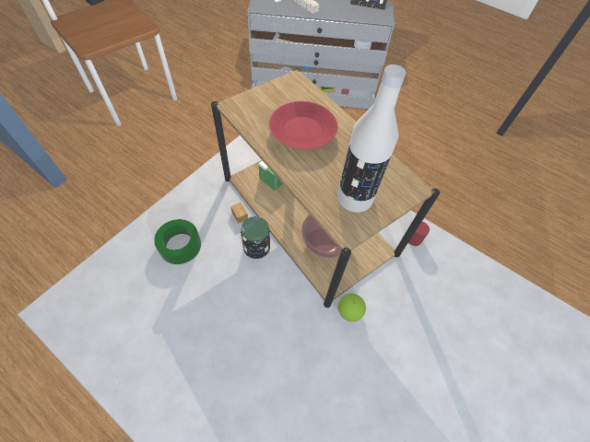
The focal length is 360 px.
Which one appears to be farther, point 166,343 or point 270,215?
point 270,215

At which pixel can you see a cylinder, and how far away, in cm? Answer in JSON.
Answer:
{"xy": [419, 235], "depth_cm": 99.6}

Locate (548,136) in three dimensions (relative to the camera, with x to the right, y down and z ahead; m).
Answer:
(1.602, -0.532, 2.282)

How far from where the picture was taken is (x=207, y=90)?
2.367 meters

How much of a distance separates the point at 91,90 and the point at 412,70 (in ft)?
7.099

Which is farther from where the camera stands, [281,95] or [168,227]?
[168,227]

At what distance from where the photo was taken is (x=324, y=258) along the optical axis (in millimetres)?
1000

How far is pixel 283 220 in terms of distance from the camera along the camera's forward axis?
1060 mm

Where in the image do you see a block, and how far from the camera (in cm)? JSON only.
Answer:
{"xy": [239, 213], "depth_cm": 104.1}

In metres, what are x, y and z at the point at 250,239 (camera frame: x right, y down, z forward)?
(-0.113, 0.048, 0.914)

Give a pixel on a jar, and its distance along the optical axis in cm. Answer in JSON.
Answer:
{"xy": [255, 238], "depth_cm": 91.0}

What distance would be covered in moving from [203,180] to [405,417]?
849mm

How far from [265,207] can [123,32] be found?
1479mm

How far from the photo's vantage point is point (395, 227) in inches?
42.41

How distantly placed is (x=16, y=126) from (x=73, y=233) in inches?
20.70

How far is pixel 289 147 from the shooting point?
82.7 centimetres

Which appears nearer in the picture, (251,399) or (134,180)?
(251,399)

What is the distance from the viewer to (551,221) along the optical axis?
193.3 centimetres

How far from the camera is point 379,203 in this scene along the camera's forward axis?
29.75 inches

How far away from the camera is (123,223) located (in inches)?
71.17
